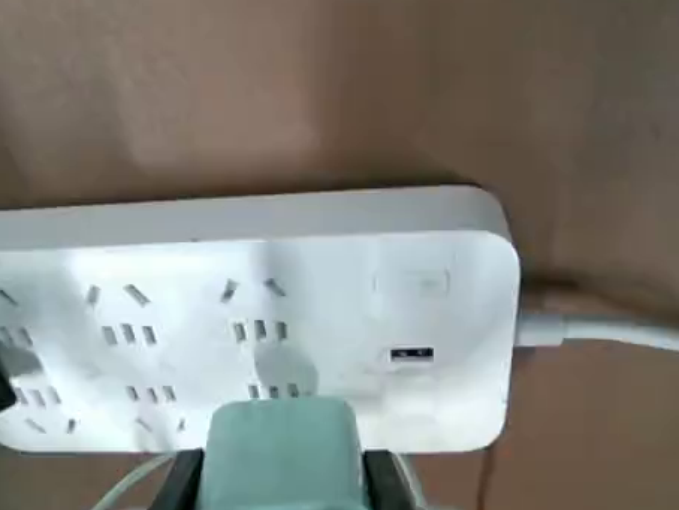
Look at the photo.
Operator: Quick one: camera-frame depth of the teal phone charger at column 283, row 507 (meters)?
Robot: 0.125
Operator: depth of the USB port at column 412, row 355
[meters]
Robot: 0.171
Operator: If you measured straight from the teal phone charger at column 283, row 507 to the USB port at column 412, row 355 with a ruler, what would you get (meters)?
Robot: 0.063
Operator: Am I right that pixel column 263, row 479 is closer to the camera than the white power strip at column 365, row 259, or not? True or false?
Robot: true
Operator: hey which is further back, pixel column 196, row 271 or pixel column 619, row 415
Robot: pixel column 619, row 415
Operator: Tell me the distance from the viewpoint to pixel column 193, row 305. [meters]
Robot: 0.166
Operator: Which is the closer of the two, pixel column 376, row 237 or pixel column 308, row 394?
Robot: pixel column 376, row 237
